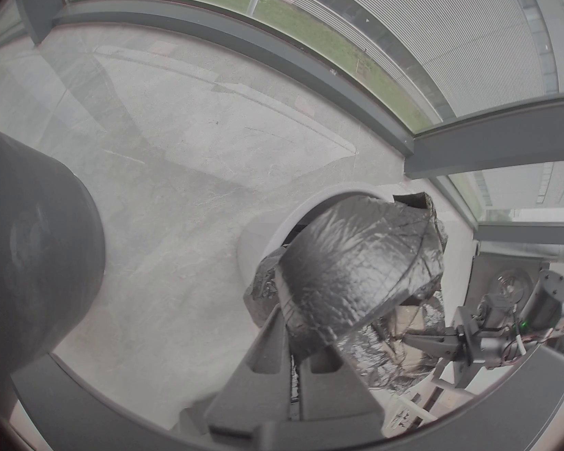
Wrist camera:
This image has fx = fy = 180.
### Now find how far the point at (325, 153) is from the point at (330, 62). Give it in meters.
It's about 0.258 m.

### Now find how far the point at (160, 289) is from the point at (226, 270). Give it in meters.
It's about 0.141 m.

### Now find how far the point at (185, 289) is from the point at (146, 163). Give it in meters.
It's about 0.258 m.

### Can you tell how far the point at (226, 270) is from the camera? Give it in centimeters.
I'd say 35.0 cm.

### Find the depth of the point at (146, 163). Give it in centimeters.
27.7 cm from the camera.

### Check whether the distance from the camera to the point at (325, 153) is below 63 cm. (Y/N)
Y

